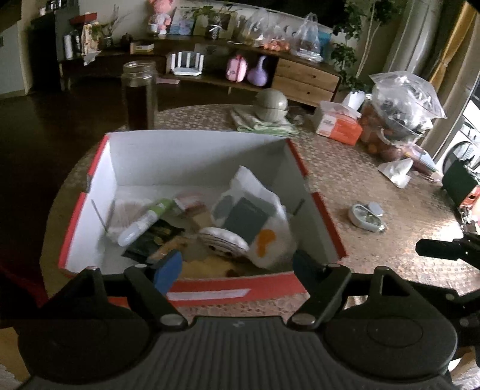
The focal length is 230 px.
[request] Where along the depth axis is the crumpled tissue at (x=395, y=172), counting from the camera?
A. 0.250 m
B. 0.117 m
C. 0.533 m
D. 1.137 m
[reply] C
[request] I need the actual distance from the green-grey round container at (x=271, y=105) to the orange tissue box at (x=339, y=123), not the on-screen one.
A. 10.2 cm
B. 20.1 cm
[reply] B
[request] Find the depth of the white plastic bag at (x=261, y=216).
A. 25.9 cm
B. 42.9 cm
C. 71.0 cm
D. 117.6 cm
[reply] A
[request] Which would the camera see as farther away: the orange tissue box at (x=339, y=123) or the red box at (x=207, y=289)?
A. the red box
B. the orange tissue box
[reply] B
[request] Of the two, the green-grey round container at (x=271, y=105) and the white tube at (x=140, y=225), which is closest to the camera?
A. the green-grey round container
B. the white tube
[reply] B
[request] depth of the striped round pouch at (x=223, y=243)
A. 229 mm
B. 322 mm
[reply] A
